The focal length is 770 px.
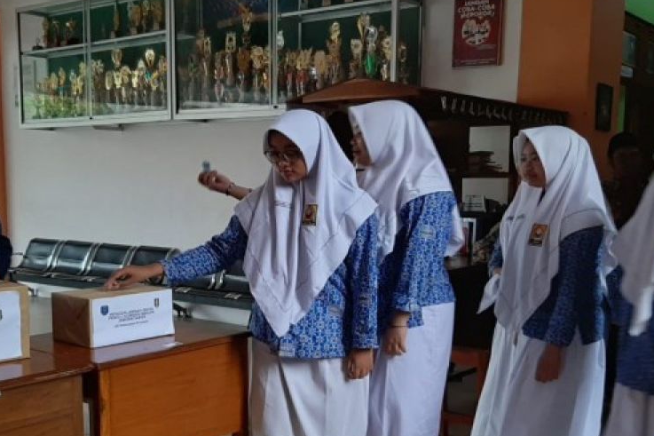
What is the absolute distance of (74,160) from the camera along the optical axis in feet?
22.0

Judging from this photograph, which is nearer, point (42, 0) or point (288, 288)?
point (288, 288)

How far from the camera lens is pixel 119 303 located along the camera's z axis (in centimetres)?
234

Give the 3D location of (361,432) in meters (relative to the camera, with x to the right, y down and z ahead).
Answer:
(0.12, 0.73, 2.58)

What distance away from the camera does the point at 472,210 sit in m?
4.36

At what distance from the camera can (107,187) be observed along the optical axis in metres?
6.49

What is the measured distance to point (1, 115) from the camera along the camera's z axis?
724 cm

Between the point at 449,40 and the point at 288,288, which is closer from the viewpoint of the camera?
the point at 288,288

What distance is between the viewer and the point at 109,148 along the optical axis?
6443 mm

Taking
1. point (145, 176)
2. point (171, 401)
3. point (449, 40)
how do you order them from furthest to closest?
point (145, 176) > point (449, 40) > point (171, 401)

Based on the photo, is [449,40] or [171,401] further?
[449,40]

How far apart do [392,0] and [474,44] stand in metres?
0.55

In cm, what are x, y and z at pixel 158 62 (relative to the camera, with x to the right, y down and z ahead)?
(-127, -117, 582)

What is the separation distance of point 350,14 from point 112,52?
7.16 feet

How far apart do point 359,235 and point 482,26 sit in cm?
246

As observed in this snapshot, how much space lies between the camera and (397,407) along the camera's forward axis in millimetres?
2707

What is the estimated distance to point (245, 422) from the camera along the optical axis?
8.55ft

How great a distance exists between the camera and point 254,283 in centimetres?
245

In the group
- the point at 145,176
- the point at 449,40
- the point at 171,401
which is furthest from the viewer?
the point at 145,176

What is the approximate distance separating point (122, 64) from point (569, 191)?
4.37m

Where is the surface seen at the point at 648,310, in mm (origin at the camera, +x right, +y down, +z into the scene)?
(867, 251, 2083)

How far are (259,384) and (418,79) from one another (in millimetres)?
2753

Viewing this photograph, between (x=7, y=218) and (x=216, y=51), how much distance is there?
3.14 meters
